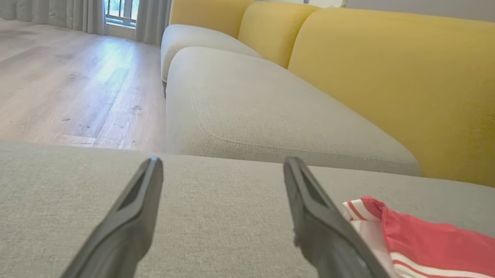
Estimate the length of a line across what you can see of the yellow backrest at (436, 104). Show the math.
Physical size ≈ 40.8 cm
Endpoints: (422, 170), (455, 19)
Size in the image = √((455 - 422)² + (170 - 19)²) = 155 px
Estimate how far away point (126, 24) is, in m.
3.500
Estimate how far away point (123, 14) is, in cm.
348.0
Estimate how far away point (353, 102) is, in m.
1.064
